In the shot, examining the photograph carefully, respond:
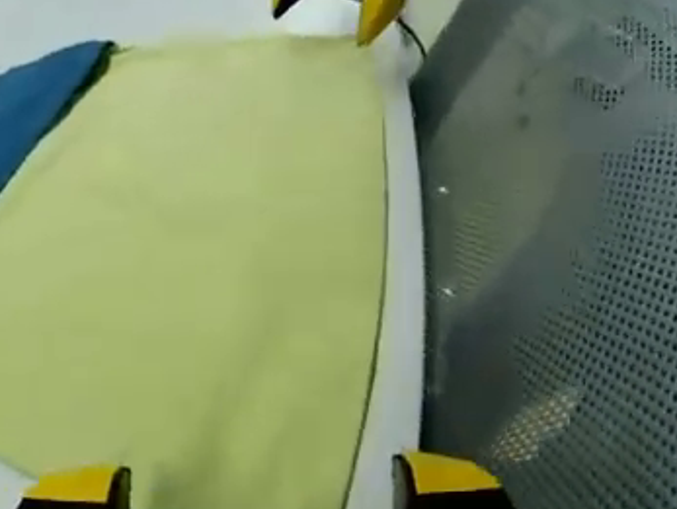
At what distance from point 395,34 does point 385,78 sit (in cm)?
9.9

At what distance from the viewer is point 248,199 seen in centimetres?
20.8

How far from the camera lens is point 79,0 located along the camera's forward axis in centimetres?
50.7

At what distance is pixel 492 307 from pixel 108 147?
241 mm

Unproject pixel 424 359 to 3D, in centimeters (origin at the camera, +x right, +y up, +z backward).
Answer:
(3.6, -4.2, -16.3)

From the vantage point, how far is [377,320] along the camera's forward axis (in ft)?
0.56

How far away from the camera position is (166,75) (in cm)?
29.2

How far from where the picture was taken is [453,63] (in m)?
0.28

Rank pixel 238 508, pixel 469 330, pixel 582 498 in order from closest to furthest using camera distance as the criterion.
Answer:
pixel 582 498 → pixel 238 508 → pixel 469 330

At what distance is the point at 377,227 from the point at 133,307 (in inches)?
4.71

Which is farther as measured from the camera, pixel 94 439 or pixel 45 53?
pixel 45 53

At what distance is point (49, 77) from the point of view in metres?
0.29

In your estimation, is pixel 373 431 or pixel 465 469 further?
pixel 373 431

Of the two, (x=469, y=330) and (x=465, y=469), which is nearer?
(x=465, y=469)

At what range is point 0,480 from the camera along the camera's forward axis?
10.8 cm

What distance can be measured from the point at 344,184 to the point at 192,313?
10.4 cm

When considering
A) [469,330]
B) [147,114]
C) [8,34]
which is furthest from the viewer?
[8,34]

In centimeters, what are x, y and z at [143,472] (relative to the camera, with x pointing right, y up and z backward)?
(-6.8, -7.9, -12.2)

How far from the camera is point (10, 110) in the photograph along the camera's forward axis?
0.870 ft

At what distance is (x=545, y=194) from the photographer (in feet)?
0.54

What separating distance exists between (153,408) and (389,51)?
12.74 inches

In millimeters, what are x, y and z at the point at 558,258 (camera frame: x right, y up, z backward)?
(86, -1, -145)

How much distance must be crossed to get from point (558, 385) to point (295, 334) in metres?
0.10
